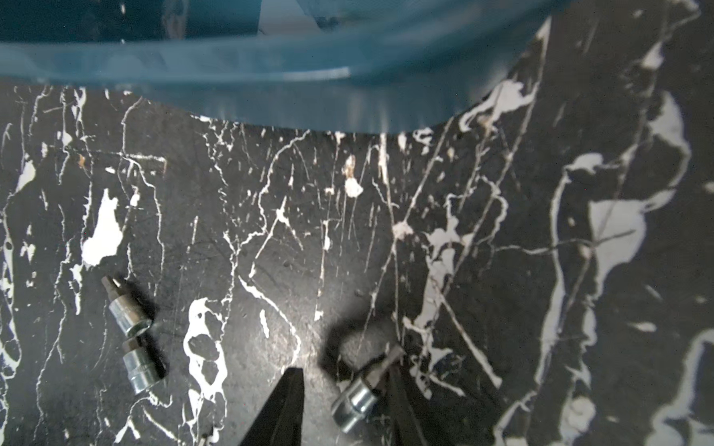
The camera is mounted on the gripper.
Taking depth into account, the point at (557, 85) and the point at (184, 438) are 20.3 cm apart.
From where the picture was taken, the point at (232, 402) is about 11.8 cm away.
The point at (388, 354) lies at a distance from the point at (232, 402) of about 7.6 cm.
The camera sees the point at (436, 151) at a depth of 9.5 cm.
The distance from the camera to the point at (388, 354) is 9.9 cm.
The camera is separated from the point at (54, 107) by 14.8 cm.
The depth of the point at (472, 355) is 9.2 cm.
